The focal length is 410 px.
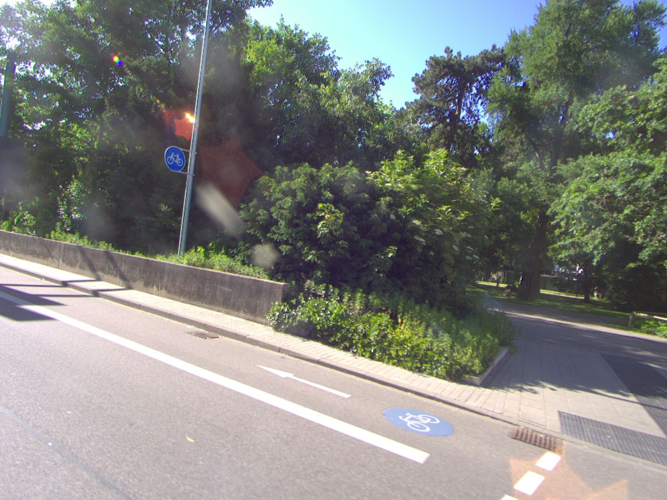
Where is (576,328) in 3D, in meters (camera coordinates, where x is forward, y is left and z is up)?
(15.54, -8.93, -2.81)

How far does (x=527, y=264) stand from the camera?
1220 inches

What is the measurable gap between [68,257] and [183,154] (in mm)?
5114

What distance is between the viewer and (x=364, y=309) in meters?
7.82

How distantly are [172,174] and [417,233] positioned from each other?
7.07 m

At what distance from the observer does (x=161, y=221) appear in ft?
38.8

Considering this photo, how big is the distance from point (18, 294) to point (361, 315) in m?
6.91

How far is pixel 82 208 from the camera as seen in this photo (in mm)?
13636

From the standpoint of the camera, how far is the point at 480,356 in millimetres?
6668

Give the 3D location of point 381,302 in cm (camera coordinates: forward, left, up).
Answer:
(763, -89, -93)

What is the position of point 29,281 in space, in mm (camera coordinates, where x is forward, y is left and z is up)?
(9965, 7641, -760)

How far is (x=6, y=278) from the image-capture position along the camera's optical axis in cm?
985

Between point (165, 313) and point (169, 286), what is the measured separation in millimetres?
1539

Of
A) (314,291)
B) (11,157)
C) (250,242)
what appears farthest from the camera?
(11,157)

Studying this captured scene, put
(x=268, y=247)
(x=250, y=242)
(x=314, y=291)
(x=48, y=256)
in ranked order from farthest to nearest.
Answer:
(x=48, y=256) > (x=250, y=242) > (x=268, y=247) > (x=314, y=291)

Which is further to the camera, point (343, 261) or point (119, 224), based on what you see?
point (119, 224)

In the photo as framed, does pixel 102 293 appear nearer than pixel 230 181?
Yes

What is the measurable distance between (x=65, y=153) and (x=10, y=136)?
278 centimetres

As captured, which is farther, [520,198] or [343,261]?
[520,198]

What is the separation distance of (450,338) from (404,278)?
262cm

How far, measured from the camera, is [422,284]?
32.5 ft

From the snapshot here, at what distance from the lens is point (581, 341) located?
12.3m

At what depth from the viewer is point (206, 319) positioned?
25.8 ft
